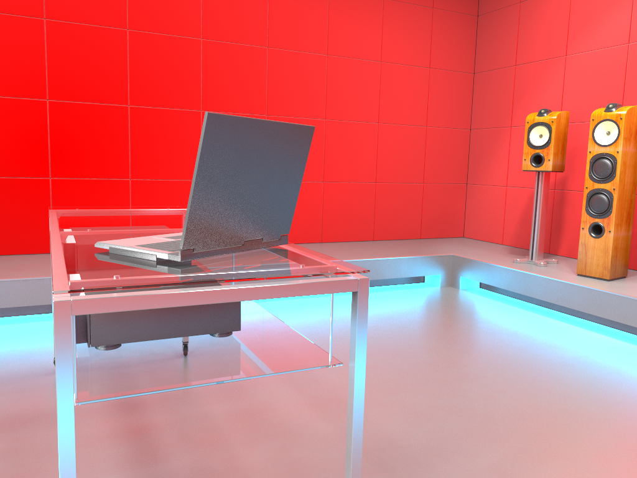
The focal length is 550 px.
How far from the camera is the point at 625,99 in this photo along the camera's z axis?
372cm

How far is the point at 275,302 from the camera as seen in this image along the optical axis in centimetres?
356

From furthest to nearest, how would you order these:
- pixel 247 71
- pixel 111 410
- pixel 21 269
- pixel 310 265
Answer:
pixel 247 71, pixel 21 269, pixel 111 410, pixel 310 265

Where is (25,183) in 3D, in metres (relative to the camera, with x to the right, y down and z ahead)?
(-1.89, -0.36, 3.56)

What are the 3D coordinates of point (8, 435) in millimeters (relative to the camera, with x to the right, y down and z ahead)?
(-995, 629, 1769)

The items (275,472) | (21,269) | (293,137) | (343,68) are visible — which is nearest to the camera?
(293,137)

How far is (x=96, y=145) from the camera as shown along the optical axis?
12.2 ft

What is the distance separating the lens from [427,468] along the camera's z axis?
5.40 ft

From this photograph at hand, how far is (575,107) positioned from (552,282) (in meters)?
1.51

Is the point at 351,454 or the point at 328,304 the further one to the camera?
the point at 328,304

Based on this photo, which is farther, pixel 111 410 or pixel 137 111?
pixel 137 111

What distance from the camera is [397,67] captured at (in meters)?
4.65

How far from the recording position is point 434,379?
234cm

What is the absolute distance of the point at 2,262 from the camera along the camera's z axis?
3.33m

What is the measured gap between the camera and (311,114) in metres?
4.37

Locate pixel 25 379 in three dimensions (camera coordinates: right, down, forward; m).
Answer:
(-1.17, 0.56, 2.21)

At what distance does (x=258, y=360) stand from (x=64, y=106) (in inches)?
122

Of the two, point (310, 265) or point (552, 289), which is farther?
point (552, 289)

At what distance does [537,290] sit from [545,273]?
0.13 m

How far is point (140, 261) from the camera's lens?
108 cm

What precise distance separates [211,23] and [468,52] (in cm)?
235

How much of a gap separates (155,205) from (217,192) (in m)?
3.02

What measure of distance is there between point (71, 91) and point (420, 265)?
2.66 meters
